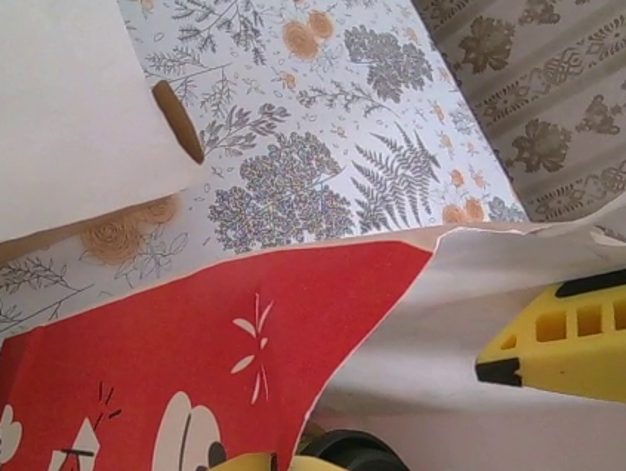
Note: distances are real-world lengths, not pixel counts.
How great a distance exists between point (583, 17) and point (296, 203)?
411 mm

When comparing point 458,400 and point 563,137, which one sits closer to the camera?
point 458,400

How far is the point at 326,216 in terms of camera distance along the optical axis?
49.6 cm

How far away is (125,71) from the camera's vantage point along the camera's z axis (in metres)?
0.361

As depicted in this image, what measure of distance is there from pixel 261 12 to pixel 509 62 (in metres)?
0.343

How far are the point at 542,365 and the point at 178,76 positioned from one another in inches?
13.95

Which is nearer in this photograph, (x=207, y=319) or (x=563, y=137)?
(x=207, y=319)

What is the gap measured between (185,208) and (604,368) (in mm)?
296

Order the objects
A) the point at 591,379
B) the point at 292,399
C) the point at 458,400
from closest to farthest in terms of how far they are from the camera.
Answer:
the point at 292,399, the point at 591,379, the point at 458,400

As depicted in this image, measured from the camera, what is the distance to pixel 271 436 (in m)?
0.093

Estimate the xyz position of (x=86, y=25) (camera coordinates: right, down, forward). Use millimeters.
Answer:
(-140, -130, 354)

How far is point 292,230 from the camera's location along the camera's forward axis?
46.7 cm

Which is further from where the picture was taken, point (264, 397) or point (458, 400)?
point (458, 400)

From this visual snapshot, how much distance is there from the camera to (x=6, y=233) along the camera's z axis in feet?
0.895

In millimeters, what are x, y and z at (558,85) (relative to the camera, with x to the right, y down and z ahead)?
(282, -172, 698)

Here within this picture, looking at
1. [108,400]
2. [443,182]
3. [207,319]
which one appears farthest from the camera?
[443,182]

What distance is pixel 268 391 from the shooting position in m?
0.102

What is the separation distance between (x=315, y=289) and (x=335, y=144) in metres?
0.435

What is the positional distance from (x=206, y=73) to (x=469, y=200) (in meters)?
0.319

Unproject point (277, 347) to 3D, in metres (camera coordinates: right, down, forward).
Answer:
(-0.007, 0.021, 0.105)

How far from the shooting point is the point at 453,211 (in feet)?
2.013

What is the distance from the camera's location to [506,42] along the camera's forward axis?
2.367 ft

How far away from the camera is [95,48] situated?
35.4 cm
